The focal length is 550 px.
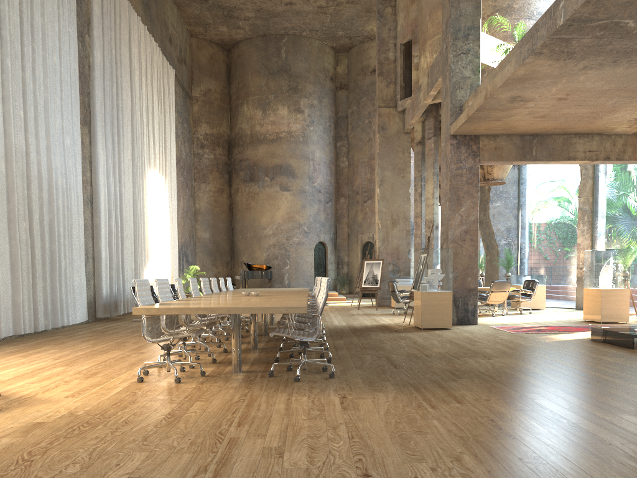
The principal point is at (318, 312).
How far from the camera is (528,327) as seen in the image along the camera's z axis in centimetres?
1054

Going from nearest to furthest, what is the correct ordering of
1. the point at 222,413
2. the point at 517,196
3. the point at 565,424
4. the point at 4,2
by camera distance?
the point at 565,424
the point at 222,413
the point at 4,2
the point at 517,196

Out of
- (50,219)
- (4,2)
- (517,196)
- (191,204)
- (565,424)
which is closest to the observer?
(565,424)

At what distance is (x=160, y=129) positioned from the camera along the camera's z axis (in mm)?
18307

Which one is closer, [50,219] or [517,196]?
[50,219]

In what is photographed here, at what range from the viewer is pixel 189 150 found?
23496 millimetres

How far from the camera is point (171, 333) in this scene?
622 cm

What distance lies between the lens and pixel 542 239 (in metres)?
32.5

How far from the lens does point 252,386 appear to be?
5.19 metres

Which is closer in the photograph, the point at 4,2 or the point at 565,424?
the point at 565,424

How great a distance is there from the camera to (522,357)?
269 inches

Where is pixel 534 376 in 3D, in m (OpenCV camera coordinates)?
(2.19, 0.65, 5.55)

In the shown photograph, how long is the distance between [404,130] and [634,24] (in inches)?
469

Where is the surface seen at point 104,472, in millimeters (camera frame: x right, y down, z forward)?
(-1142, 853, 2921)

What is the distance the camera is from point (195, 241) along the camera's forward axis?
80.3ft

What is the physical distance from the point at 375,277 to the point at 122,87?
8.74 metres

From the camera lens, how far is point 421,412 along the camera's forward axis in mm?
4130

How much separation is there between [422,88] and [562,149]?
5287 millimetres

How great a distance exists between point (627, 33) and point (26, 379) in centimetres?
777

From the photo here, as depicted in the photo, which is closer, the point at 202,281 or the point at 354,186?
the point at 202,281

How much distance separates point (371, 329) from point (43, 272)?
6.26 m

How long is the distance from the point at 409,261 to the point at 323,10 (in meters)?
11.3

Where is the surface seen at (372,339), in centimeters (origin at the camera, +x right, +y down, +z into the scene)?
(88, 43, 889)
